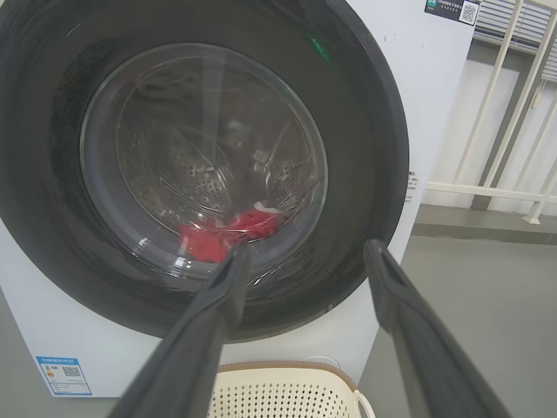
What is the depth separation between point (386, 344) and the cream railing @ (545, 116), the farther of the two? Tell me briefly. By about 58.4 centimetres.
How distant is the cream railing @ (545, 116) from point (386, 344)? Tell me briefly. Straight line: 150.4 centimetres.
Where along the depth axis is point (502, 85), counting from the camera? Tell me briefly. Estimated at 131.2 centimetres.
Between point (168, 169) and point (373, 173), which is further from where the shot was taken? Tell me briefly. Point (168, 169) sits farther back.
